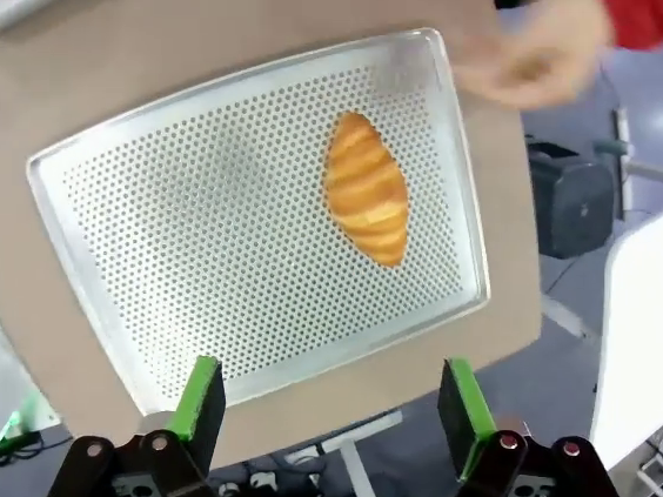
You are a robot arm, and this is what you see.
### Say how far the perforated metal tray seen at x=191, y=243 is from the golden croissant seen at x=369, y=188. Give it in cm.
17.0 centimetres

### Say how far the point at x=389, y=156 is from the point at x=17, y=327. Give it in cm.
41.5 centimetres

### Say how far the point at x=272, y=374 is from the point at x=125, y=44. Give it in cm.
35.6 centimetres

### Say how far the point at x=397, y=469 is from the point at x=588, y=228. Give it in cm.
137.0 centimetres

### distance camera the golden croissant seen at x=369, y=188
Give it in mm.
357 millimetres

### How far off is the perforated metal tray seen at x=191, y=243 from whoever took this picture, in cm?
37.9 centimetres

